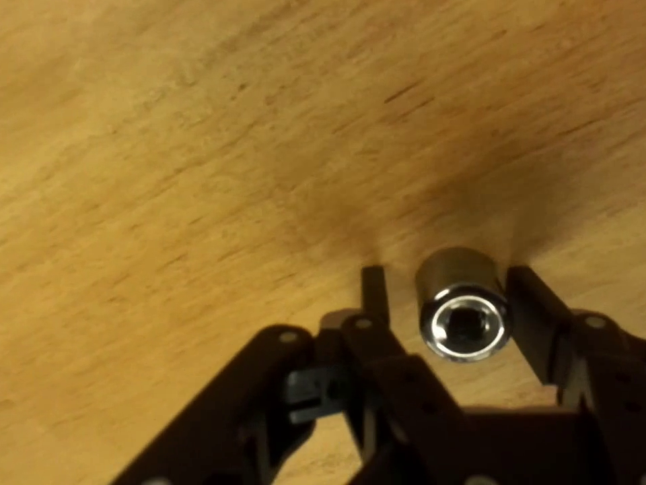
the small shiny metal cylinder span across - 2.5 centimetres
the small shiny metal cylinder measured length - 3.6 centimetres
